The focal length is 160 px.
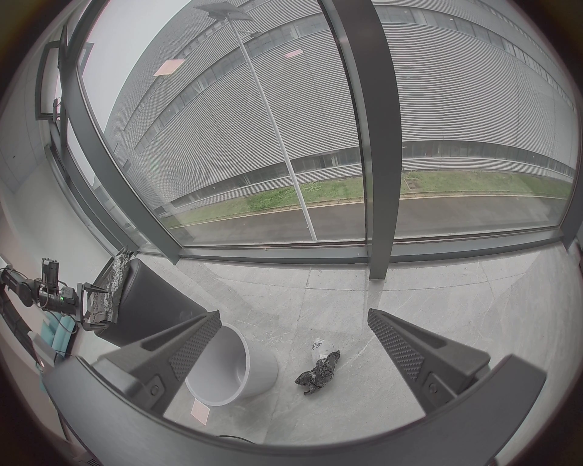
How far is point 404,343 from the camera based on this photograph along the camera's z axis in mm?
51

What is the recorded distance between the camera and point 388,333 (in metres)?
0.064

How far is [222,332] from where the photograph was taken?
404 mm
